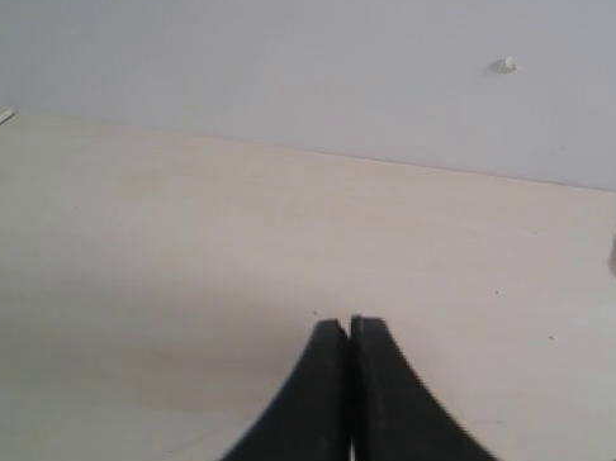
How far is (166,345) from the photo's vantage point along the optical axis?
41.7cm

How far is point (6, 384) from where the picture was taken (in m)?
0.378

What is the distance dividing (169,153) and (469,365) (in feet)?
1.265

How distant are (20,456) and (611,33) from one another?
24.04 inches

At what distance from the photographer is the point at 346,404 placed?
93 mm

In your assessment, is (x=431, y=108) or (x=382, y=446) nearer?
(x=382, y=446)

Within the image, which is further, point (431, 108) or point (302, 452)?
point (431, 108)

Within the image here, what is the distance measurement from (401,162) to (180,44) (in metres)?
0.270

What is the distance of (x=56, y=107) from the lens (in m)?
0.693

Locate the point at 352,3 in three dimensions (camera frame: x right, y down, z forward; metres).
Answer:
(0.044, -0.224, 0.605)

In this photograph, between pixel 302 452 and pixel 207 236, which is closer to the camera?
pixel 302 452

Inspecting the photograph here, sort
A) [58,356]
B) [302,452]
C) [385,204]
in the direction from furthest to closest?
[385,204] → [58,356] → [302,452]

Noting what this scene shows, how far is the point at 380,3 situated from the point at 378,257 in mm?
258

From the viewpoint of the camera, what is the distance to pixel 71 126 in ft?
2.266

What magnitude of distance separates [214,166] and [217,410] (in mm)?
323

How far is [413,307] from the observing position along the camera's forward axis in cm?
47.7

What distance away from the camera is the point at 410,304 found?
1.575 feet

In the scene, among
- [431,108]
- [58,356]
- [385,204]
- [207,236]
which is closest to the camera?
[58,356]

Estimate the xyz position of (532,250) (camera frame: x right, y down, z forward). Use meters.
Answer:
(0.209, 0.018, 0.571)

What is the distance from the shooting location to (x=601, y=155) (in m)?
0.684

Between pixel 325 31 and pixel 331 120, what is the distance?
100 millimetres

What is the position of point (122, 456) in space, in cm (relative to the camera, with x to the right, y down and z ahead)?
(-9.7, 11.8, 34.4)

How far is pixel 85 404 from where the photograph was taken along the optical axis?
371 millimetres
